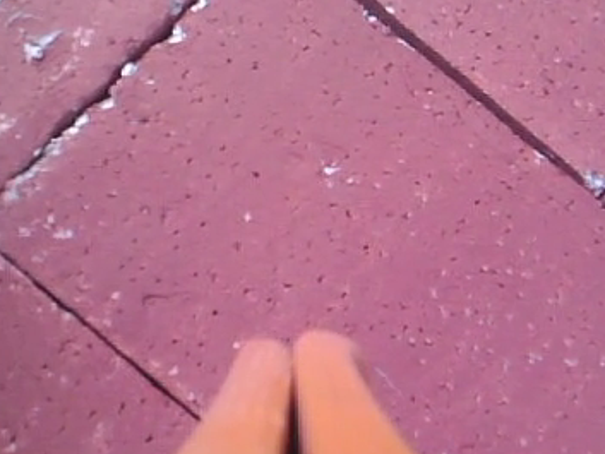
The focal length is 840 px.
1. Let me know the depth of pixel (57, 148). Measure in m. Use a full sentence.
Pixel (57, 148) sits 0.211 meters from the camera.
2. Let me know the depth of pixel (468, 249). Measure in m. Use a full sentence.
Pixel (468, 249) sits 0.232 meters from the camera.
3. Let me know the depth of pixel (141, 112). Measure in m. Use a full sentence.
Pixel (141, 112) sits 0.219 meters from the camera.
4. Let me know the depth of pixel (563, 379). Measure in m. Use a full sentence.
Pixel (563, 379) sits 0.229 meters from the camera.
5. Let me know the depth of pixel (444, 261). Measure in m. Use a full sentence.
Pixel (444, 261) sits 0.229 meters from the camera.
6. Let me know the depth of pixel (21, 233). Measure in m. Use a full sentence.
Pixel (21, 233) sits 0.204 meters from the camera.
